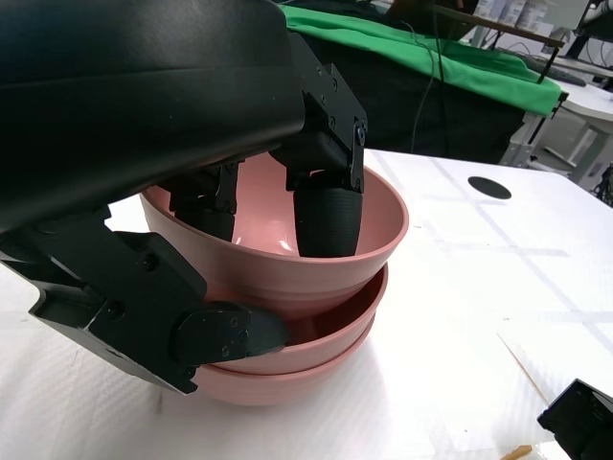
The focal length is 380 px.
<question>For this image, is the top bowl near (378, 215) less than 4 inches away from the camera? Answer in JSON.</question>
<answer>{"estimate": false}</answer>
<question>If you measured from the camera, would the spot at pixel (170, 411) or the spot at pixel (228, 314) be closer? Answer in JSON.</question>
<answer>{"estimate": "spot at pixel (228, 314)"}</answer>
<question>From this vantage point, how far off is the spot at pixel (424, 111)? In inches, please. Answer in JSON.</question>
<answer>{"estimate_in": 31.9}</answer>
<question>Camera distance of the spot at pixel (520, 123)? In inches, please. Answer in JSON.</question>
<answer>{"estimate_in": 34.1}</answer>
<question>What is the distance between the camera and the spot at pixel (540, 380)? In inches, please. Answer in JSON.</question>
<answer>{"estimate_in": 9.6}</answer>
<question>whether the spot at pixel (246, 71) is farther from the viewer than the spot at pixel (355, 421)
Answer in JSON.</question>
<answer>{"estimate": false}</answer>
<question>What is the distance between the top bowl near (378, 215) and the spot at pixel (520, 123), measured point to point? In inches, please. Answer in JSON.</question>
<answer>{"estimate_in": 33.2}</answer>
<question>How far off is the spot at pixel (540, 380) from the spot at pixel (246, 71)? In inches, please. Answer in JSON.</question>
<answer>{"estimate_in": 10.6}</answer>
